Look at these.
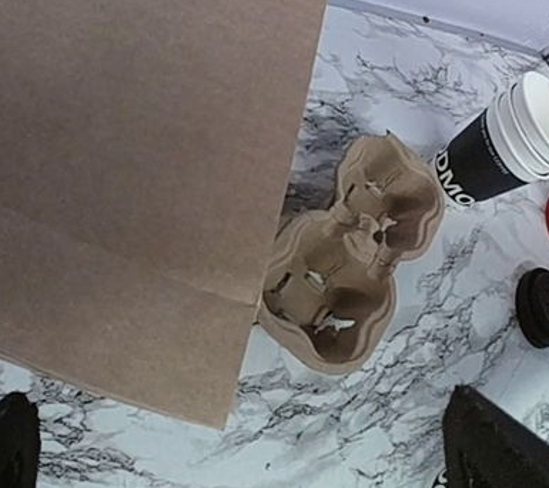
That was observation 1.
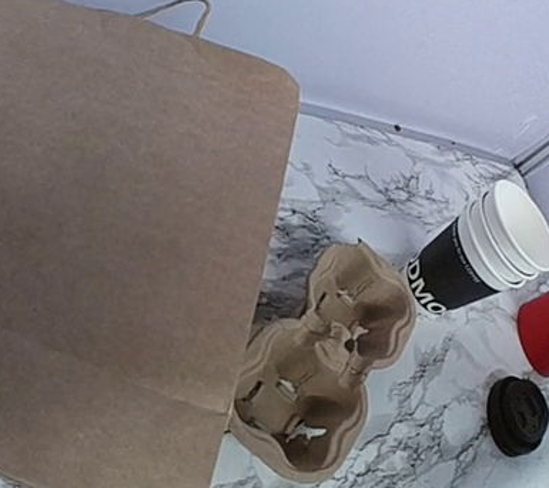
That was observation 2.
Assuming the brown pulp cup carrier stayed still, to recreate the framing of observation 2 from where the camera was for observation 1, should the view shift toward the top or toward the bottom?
toward the top

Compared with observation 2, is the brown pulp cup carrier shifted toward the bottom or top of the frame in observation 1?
top

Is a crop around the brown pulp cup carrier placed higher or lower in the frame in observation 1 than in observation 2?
higher

